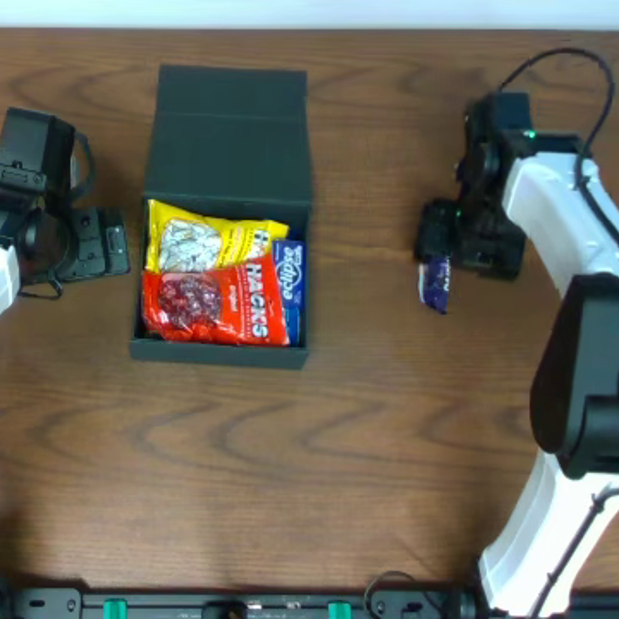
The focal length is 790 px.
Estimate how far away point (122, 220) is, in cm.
75.6
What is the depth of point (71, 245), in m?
0.708
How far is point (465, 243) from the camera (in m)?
0.814
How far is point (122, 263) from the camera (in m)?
0.749
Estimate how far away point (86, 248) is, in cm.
73.3
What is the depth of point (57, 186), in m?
0.646
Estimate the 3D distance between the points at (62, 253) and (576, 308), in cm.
41.0
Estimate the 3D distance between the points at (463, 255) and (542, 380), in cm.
30.7
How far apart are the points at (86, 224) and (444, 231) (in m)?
0.384
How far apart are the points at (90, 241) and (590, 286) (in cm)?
42.4
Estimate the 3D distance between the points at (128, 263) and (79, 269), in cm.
4.6
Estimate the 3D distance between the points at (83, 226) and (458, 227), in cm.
38.3
